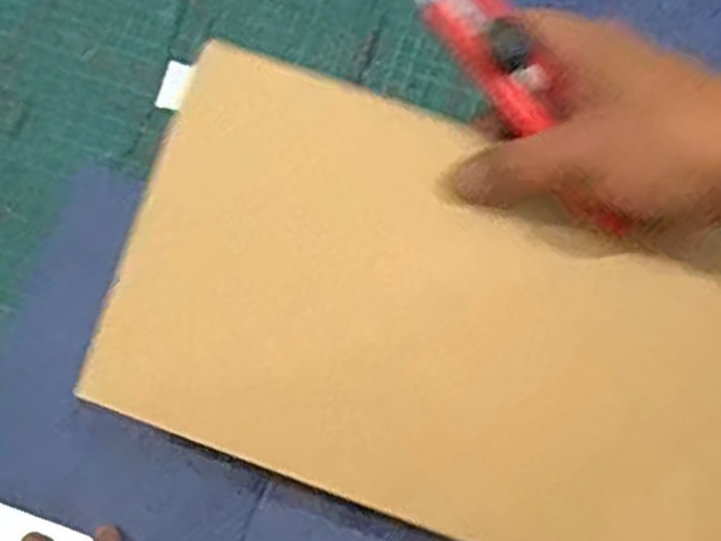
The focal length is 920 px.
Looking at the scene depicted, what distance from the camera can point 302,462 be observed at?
40.4cm

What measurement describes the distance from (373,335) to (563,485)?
109 mm

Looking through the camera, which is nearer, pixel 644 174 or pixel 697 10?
pixel 644 174

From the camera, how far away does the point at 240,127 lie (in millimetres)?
403

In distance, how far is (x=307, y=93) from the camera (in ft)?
1.327

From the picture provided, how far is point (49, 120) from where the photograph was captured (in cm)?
52.6

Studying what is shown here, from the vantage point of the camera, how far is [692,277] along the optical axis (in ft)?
1.331

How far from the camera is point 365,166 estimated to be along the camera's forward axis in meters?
0.406

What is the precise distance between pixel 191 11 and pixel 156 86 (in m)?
0.048

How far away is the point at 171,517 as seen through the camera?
467 mm

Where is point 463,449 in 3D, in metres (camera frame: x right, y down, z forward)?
(0.046, 0.081, 0.411)

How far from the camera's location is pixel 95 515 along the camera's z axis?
46.5 cm

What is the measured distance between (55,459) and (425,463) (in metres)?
0.199

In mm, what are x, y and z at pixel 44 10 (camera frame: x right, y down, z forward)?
(-182, -149, 542)

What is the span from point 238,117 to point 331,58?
0.140 meters

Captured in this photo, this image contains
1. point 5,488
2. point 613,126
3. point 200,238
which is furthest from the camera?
point 5,488

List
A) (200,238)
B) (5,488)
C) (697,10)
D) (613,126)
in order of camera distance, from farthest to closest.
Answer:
(697,10) → (5,488) → (200,238) → (613,126)

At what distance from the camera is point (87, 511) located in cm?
46.6

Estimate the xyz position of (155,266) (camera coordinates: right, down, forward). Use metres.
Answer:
(-0.090, -0.002, 0.403)

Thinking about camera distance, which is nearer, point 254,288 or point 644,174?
point 644,174

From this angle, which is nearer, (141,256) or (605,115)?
(605,115)

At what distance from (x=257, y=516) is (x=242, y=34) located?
0.884 ft

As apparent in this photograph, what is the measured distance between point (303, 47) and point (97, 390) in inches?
9.24
